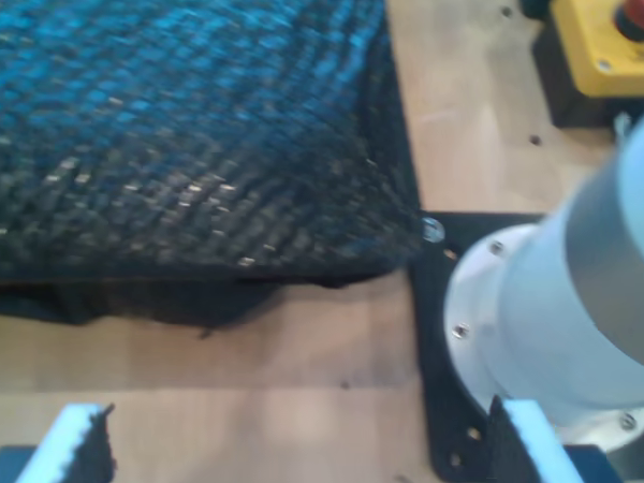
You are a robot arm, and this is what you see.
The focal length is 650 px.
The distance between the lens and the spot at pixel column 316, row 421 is 12.9 inches.
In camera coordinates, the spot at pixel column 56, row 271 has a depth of 9.8 inches.
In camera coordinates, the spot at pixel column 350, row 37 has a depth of 12.3 inches.
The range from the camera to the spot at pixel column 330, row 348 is 13.5 inches.
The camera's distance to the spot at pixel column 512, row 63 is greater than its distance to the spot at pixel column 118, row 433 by 4.3 inches.
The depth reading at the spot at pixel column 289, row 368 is 13.2 inches.
